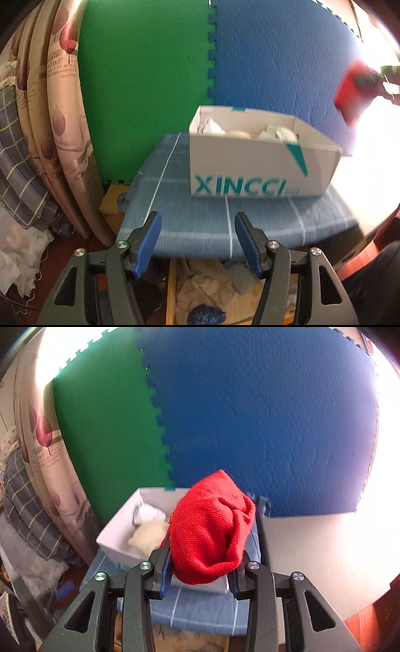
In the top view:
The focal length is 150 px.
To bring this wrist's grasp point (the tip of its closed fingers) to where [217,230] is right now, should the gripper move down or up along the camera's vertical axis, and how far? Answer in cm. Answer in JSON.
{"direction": "down", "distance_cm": 4.8}

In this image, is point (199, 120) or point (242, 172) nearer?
point (242, 172)

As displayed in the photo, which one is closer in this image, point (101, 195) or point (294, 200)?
point (294, 200)

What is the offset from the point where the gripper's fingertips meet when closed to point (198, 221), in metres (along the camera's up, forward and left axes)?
(-0.038, 0.088, -0.002)

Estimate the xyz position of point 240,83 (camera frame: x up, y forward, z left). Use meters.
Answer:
(0.328, 0.488, -0.158)

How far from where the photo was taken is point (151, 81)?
1.575ft

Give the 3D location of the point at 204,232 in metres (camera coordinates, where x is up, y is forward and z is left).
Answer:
(-0.084, 0.202, -0.010)

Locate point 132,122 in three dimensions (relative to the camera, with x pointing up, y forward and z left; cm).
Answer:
(19.6, 56.0, 26.2)

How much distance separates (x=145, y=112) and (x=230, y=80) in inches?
13.63

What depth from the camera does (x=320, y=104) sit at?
1.628 feet

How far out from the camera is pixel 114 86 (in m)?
0.47

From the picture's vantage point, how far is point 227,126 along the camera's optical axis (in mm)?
406

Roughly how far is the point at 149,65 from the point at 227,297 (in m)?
0.74

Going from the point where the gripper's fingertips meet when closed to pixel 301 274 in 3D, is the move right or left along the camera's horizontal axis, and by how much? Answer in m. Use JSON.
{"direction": "right", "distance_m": 0.058}

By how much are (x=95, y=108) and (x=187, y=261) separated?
664mm

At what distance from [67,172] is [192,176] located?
0.45 metres

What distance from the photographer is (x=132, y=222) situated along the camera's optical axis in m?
0.21

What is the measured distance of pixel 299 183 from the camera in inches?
9.24

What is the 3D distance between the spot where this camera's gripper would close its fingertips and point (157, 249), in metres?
0.10

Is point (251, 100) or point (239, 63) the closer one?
point (239, 63)

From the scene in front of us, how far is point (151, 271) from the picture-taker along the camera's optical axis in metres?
0.31

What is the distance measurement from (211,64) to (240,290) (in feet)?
2.26

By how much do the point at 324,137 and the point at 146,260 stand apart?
1.205ft

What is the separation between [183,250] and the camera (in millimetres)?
182

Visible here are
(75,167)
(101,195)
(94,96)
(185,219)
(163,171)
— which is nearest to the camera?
(185,219)

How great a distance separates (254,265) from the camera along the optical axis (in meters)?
0.07

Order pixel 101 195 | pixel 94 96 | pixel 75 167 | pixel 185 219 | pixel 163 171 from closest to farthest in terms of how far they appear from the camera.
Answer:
pixel 185 219 → pixel 163 171 → pixel 75 167 → pixel 94 96 → pixel 101 195
